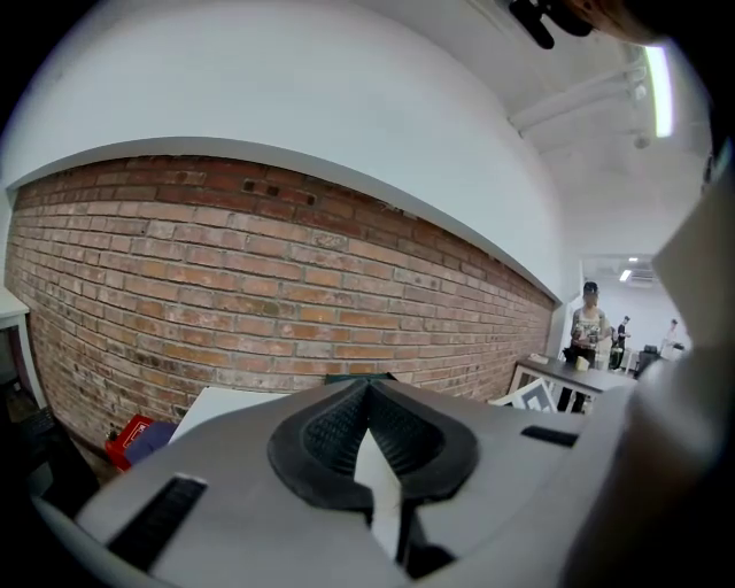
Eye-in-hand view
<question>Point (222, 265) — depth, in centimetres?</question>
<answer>Approx. 41.0 cm.</answer>
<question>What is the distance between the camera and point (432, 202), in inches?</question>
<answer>Approx. 20.1 in.</answer>
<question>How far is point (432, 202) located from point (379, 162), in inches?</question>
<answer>Approx. 8.3 in.</answer>
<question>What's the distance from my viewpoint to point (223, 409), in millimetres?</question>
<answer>Approx. 336 mm.</answer>
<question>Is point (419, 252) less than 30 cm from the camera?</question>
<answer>No.</answer>
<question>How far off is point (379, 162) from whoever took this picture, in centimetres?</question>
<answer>Approx. 42.7 cm.</answer>
